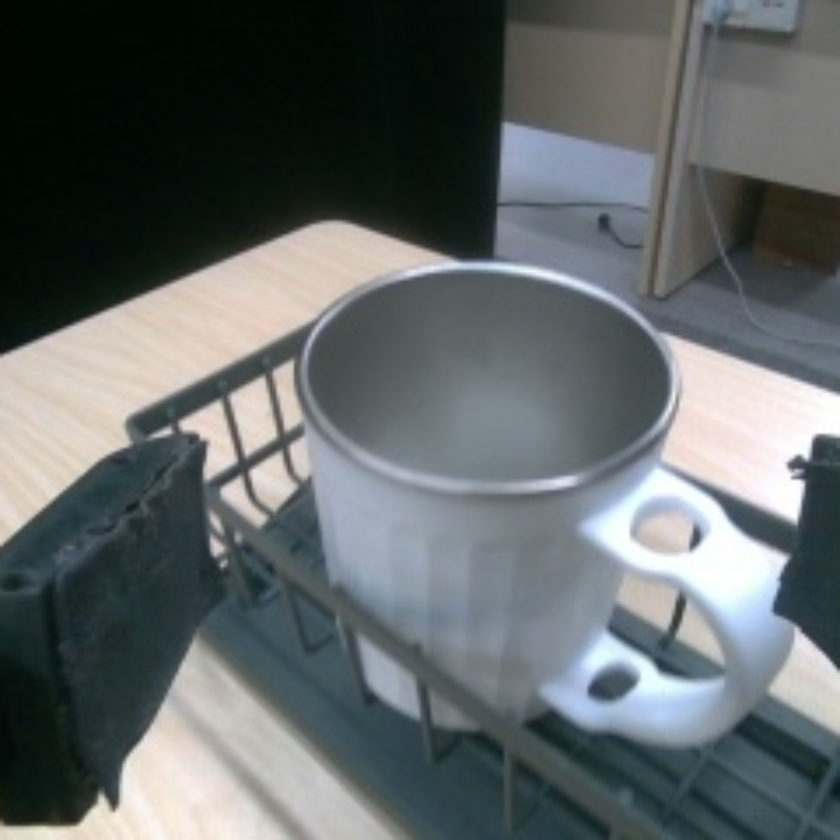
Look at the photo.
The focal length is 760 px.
distance from camera to the rack (m): 0.23
the mug grasp width (m): 0.08
the mug measured length (m): 0.13
